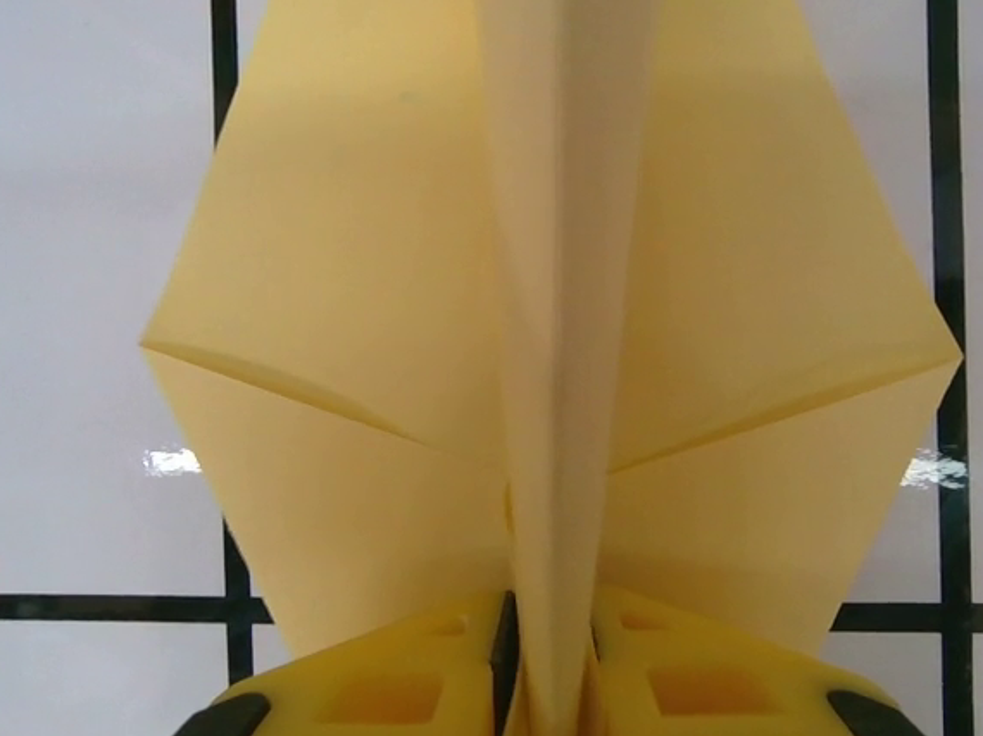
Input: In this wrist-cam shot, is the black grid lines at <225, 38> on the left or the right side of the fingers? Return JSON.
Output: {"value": "left"}
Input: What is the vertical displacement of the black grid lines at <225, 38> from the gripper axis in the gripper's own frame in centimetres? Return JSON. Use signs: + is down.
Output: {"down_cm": -7.2}
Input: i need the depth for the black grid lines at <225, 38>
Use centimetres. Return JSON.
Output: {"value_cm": 9.8}
